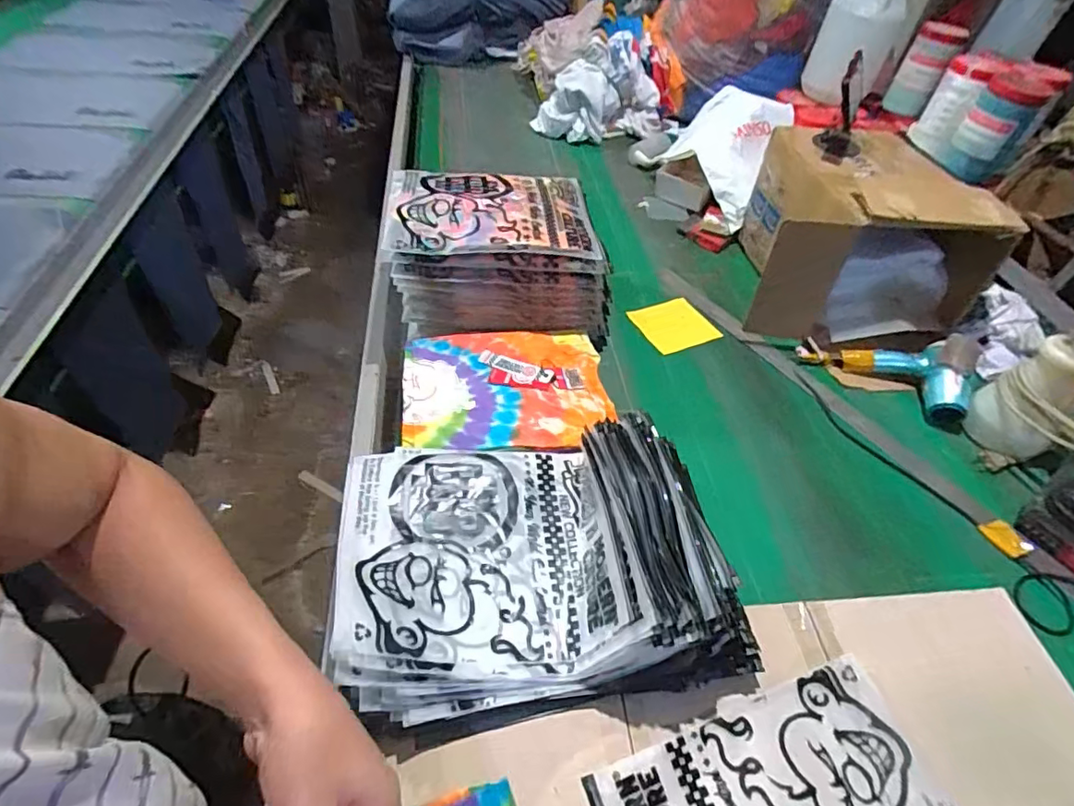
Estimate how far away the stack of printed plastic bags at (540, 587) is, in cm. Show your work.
Edge pixels: (326, 648), (735, 576)
True size: about 43.7 cm
Apparent size = sqrt((735 - 326)^2 + (648 - 576)^2) = 415 px
Focal length: about 550 px
Distance = focal length * true size / apparent size = 550 * 43.7 / 415 = 57.9 cm
